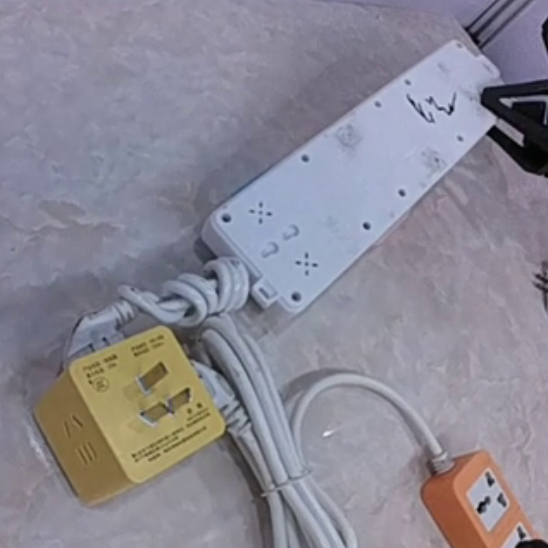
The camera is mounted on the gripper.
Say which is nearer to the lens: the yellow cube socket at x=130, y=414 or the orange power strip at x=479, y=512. yellow cube socket
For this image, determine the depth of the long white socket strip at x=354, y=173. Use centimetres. 39.6
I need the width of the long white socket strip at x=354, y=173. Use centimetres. 7.9
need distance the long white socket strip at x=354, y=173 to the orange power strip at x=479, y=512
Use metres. 0.243
